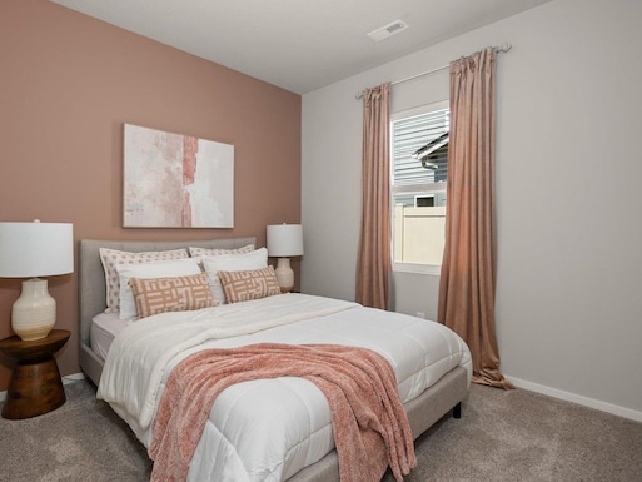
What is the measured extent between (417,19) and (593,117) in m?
1.47

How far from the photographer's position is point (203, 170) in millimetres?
3615

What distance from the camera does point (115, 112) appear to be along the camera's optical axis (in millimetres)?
3088

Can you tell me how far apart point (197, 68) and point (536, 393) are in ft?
13.2

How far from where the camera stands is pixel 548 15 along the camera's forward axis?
9.26 ft

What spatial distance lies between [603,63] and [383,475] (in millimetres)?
2905

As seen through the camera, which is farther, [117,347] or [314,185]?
[314,185]

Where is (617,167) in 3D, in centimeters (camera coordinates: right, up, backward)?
(195, 48, -255)

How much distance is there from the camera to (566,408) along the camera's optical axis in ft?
8.64

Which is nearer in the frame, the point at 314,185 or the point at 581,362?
the point at 581,362

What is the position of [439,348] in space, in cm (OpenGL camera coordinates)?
(69, -63, -224)

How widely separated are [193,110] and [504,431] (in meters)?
3.57

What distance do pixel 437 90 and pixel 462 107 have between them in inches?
14.0

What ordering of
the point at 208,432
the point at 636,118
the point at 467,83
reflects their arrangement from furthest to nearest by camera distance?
the point at 467,83, the point at 636,118, the point at 208,432

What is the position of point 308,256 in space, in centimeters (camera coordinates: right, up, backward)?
(-16, -18, -454)

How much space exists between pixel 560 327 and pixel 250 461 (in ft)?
8.26

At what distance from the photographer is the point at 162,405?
1.66 metres

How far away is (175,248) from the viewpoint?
337 cm

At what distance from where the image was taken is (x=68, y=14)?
9.27 ft

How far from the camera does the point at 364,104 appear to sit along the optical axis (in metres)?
3.90

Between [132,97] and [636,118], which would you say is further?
[132,97]

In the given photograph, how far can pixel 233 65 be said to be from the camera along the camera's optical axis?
3.81 metres

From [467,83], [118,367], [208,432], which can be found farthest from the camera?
[467,83]
